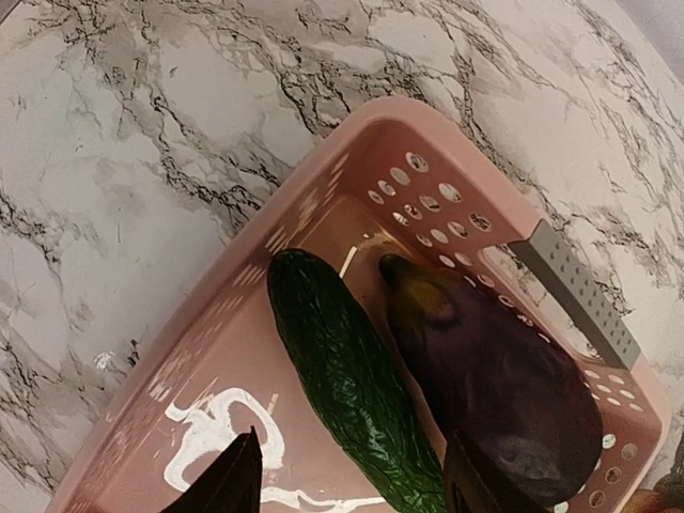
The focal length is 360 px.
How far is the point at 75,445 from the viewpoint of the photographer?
0.489ft

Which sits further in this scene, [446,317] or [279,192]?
[446,317]

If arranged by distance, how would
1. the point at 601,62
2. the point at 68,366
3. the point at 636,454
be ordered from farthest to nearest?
the point at 601,62, the point at 68,366, the point at 636,454

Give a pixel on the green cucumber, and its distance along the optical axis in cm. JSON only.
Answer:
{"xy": [342, 374], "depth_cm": 13.3}

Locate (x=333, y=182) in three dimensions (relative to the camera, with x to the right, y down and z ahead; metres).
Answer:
(-0.005, -0.030, 0.130)

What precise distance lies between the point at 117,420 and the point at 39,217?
0.474 ft

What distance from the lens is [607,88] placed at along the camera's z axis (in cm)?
21.7

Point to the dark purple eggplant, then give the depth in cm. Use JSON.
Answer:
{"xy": [492, 385], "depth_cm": 12.7}

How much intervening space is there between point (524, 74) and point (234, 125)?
0.617 feet

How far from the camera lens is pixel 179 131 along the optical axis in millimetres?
164

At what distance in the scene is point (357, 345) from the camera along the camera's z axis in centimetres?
13.5

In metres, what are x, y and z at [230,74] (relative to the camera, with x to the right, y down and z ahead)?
(-0.064, -0.102, 0.169)

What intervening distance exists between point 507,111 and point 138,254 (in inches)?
8.90

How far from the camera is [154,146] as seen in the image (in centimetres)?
16.2

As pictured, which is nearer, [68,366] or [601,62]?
[68,366]

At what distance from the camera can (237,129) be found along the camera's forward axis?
0.556 ft

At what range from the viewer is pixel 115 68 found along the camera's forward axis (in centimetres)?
15.7

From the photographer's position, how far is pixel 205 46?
166 millimetres

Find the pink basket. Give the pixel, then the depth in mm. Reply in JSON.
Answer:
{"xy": [449, 139], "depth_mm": 99}

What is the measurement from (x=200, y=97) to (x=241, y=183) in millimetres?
54
